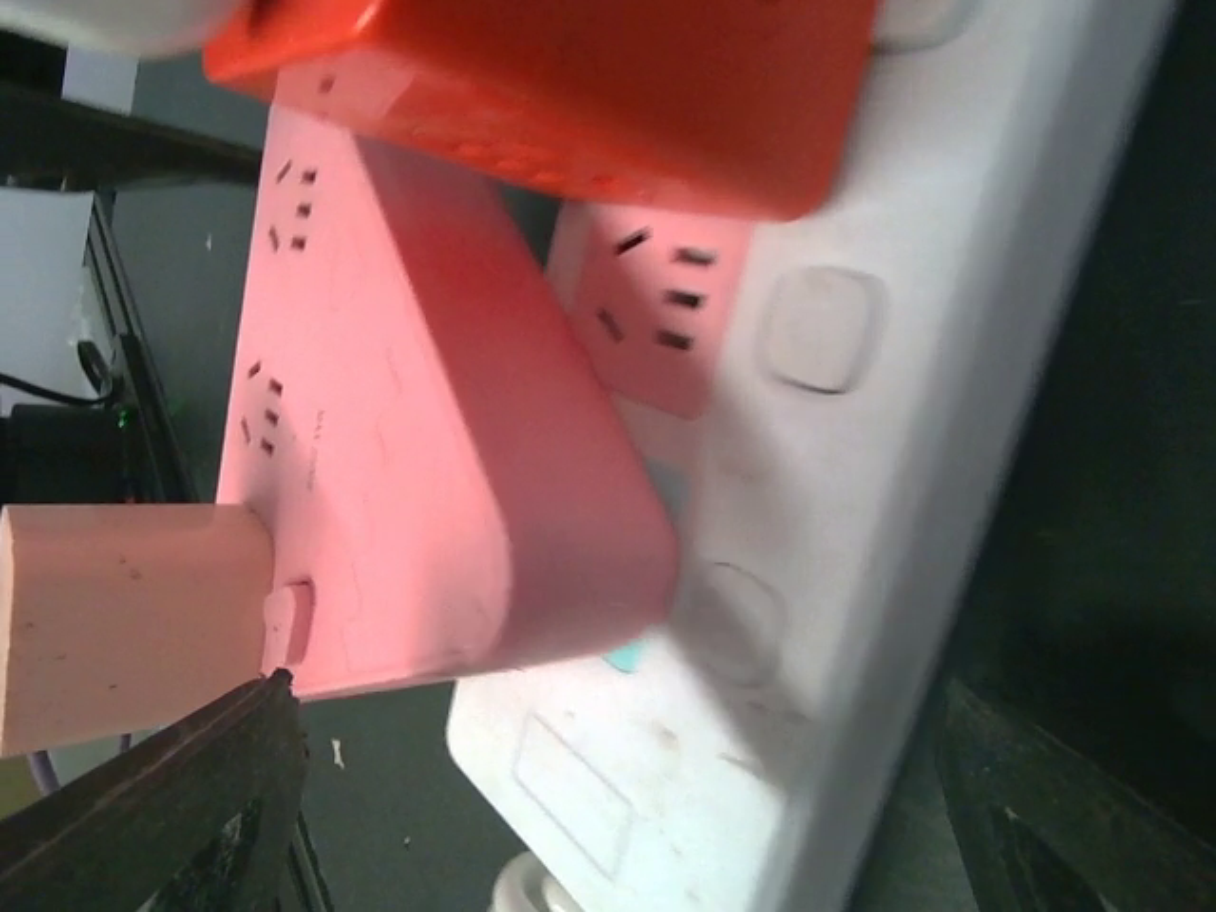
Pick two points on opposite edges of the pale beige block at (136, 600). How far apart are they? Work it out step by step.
True size ≈ 4.6 cm
Opposite edges: (136, 506), (136, 728)
Size in pixels = 728 − 506 = 222 px
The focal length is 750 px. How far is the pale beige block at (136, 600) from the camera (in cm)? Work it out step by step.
Depth = focal length × true size ÷ size in pixels = 750 × 4.6 ÷ 222 = 15.5 cm
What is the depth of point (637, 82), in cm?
7.6
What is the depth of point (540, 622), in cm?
9.7
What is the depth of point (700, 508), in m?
0.109
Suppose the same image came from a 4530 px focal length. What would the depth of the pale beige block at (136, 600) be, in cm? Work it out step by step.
Depth = focal length × true size ÷ size in pixels = 4530 × 4.6 ÷ 222 = 93.9 cm
